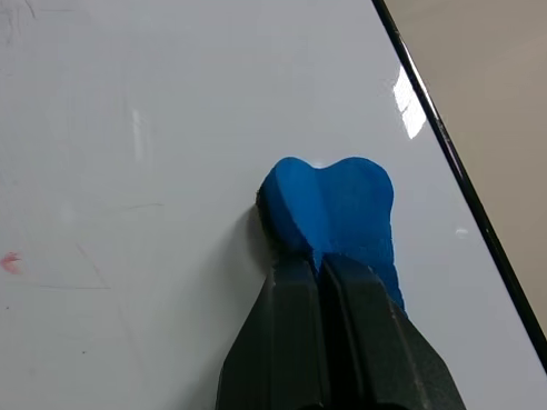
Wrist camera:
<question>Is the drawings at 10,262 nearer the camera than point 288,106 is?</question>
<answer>yep</answer>
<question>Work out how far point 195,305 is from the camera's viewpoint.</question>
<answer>about 10.7 cm</answer>
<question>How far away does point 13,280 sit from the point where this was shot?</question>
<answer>about 10.3 cm</answer>
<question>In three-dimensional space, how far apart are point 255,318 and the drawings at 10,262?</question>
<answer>about 7.1 cm</answer>
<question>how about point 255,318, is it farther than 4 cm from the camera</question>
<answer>yep</answer>
